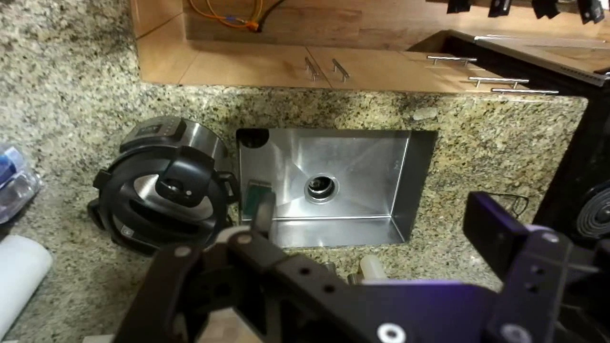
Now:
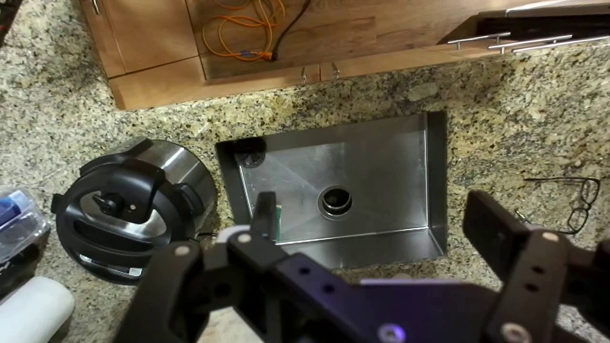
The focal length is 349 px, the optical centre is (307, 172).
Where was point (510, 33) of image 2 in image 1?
[476, 60]
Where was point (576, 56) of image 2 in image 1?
[537, 106]
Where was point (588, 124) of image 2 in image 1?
[531, 157]
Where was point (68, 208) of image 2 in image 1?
[123, 188]
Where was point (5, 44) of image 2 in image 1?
out of view
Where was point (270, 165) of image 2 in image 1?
[269, 149]
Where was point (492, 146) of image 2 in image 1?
[463, 163]
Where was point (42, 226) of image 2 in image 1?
[33, 187]
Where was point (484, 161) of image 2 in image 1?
[455, 174]
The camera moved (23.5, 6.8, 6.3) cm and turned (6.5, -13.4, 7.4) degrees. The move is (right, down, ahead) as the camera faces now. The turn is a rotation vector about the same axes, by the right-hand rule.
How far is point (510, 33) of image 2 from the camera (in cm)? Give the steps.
Same point in image 1: (476, 60)
Lens distortion: small
With the camera's turn undone = (476, 60) rotated by (-6.5, 13.4, -7.4) degrees = (566, 60)
Parallax in x = 566 - 510 = 56 px
Pixels from centre = 566 - 307 = 259 px
Depth = (focal length × move right - pixels from centre × move ahead) / parallax = (349 × 23.5 - 259 × 6.3) / 56 = (8201.5 - 1631.7) / 56 = 6569.8 / 56 = 117.3 cm
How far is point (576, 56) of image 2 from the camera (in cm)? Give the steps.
Same point in image 1: (537, 106)
Lens distortion: small
With the camera's turn undone = (537, 106) rotated by (-6.5, 13.4, -7.4) degrees = (660, 97)
Parallax in x = 660 - 576 = 84 px
Pixels from centre = 660 - 307 = 353 px
Depth = (focal length × move right - pixels from centre × move ahead) / parallax = (349 × 23.5 - 353 × 6.3) / 84 = (8201.5 - 2223.9) / 84 = 5977.6 / 84 = 71.2 cm
